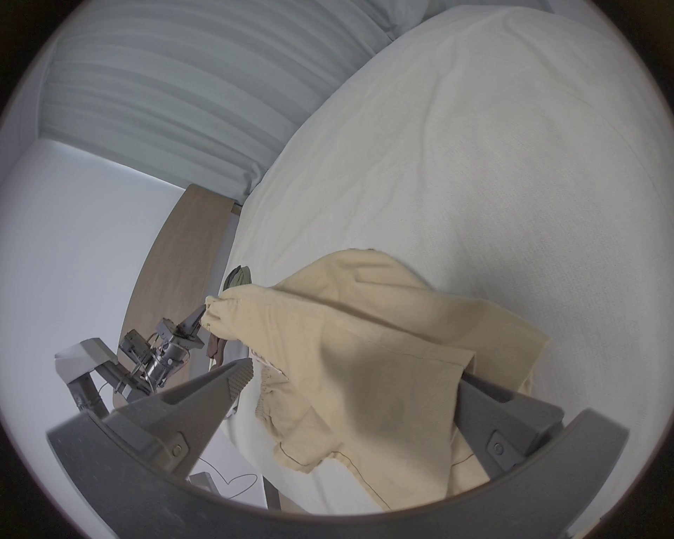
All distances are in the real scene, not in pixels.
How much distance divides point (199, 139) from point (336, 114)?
1.00 m

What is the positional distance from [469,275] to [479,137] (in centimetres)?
15.0

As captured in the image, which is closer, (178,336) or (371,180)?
(371,180)

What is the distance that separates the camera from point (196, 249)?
0.96m

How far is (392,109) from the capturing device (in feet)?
0.89

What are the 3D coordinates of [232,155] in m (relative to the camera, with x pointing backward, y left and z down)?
(-1.005, 0.699, -0.772)

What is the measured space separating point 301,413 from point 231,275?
54.3cm

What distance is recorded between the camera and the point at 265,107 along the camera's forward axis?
31.23 inches

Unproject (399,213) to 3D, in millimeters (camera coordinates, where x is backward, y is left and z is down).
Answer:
(-190, -70, -62)

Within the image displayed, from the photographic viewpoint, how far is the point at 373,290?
0.467 feet

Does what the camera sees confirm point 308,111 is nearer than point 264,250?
No

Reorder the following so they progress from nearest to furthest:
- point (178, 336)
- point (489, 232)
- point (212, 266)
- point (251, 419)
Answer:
point (489, 232), point (178, 336), point (251, 419), point (212, 266)

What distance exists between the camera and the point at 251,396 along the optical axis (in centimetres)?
33.5

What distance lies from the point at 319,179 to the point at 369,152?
0.15 m

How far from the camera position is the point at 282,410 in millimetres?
233

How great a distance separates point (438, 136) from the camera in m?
0.17

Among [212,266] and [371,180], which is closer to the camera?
[371,180]

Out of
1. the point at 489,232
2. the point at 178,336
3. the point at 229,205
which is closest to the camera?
the point at 489,232

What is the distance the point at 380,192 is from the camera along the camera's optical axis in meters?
0.22

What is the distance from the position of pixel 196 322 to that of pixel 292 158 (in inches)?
27.22

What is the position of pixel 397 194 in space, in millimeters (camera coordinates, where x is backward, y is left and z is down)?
(-200, -72, -88)

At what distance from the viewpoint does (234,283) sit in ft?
1.79

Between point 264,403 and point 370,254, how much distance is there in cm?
31.0
